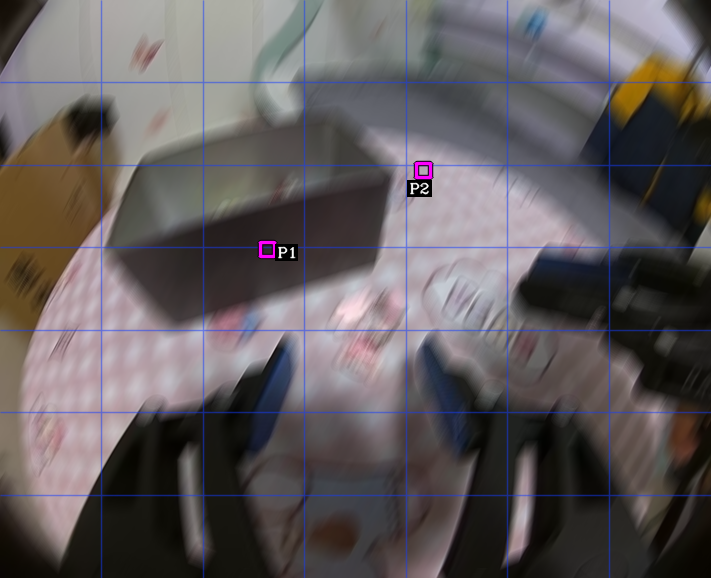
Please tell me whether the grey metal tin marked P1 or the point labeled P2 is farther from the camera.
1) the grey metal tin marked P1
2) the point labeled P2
2) the point labeled P2

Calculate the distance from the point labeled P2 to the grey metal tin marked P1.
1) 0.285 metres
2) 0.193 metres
2) 0.193 metres

